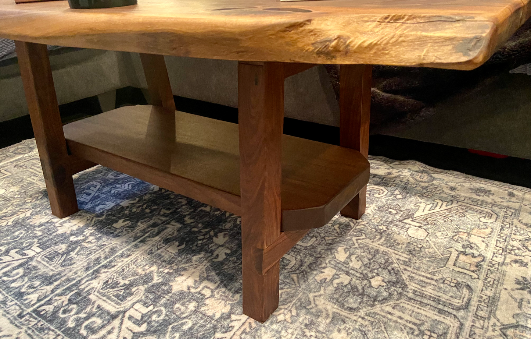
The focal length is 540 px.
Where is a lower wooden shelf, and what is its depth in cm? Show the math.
Pixel: (216, 162)
Edge pixels: (64, 128), (359, 190)
Size in pixels = √((359 − 64)² + (190 − 128)²) = 301 px
True size ≈ 59.7 cm
Distance = focal length × true size / size in pixels = 540 × 59.7 / 301 = 107.1 cm
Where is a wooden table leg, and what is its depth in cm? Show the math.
Pixel: (259, 179)
Edge pixels: (259, 320), (261, 64)
Size in pixels = √((261 − 259)² + (320 − 64)²) = 256 px
True size ≈ 39.4 cm
Distance = focal length × true size / size in pixels = 540 × 39.4 / 256 = 83.1 cm
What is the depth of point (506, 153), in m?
1.331
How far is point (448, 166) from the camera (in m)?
1.427
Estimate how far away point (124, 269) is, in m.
1.047
